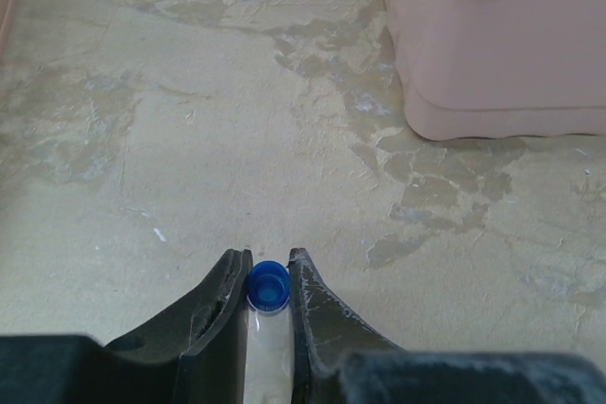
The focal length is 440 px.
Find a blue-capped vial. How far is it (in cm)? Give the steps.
Pixel: (269, 276)
Edge pixels: (268, 261), (268, 313)
Apparent span = 313 - 261 = 52 px
Actual span ≈ 1.4 cm
Depth = focal length * actual span / apparent span = 440 * 1.4 / 52 = 11.8 cm
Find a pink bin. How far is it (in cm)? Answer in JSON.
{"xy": [557, 27], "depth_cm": 15.5}
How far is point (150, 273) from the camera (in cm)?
21.5
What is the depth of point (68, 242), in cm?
22.3
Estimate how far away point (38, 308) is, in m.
0.207
